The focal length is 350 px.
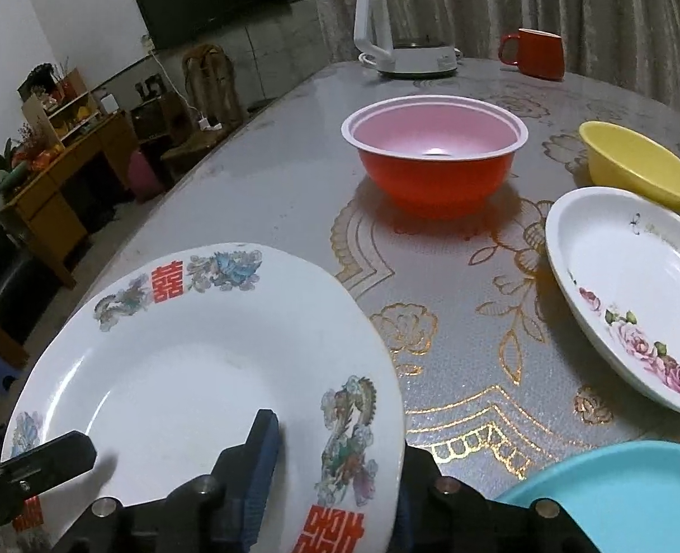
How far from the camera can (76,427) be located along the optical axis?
12.7 cm

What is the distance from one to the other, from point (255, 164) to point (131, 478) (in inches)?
11.35

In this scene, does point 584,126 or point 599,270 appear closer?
point 599,270

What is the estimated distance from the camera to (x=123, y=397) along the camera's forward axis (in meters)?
0.144

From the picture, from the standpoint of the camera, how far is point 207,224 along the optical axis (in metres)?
0.260

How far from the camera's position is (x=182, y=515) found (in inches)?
2.20

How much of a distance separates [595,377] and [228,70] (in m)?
2.279

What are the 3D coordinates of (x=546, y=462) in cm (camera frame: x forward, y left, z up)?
(10.1, -8.1, -6.7)

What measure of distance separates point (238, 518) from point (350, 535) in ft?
0.098

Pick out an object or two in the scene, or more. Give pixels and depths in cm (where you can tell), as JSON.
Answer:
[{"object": "wooden cabinet", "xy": [53, 189], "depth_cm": 171.5}, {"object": "white floral dish", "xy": [651, 301]}, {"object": "red mug", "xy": [537, 55]}, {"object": "turquoise plate", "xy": [612, 547]}, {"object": "white electric kettle", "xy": [405, 27]}]

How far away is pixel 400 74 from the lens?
1.531 feet

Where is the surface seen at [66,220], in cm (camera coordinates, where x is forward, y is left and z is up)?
(186.3, 192.1, 48.9)

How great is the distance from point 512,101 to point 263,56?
1862mm

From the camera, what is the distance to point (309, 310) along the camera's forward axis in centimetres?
12.9

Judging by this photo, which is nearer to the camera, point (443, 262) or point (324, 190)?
point (443, 262)

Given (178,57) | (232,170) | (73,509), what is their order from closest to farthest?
(73,509), (232,170), (178,57)

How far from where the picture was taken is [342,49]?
1543 millimetres

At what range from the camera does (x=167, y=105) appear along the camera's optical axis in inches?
76.76
